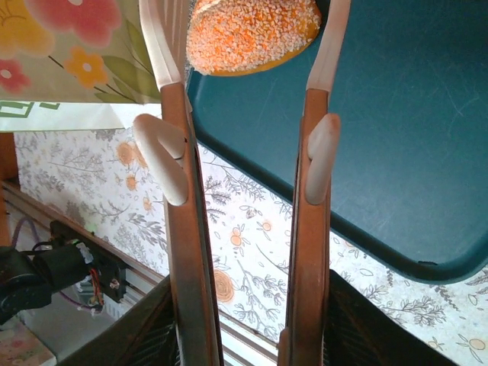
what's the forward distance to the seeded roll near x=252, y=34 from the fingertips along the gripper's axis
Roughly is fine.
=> about 14 centimetres
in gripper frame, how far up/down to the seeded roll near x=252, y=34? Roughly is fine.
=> 7 centimetres up
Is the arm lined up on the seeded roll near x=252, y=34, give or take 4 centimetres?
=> no
